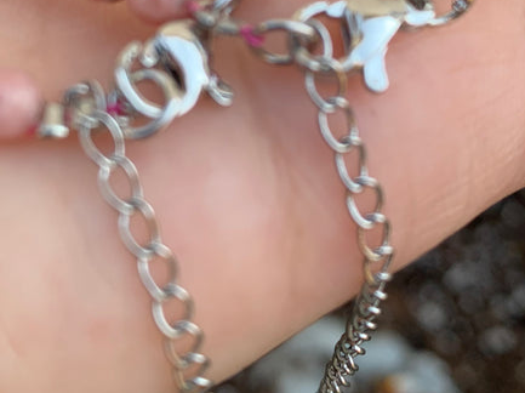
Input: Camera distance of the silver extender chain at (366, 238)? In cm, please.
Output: Roughly 14.1 centimeters from the viewpoint.
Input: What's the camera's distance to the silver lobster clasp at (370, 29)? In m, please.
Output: That's 0.136 meters.
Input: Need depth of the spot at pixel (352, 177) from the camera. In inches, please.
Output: 5.5 inches or so.
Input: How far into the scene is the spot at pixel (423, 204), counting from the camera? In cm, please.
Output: Looks like 14.3 centimeters.
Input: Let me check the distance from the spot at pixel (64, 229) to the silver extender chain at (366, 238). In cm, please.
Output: Around 2.5 centimeters, point to point.
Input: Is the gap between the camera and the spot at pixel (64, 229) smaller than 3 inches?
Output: No.
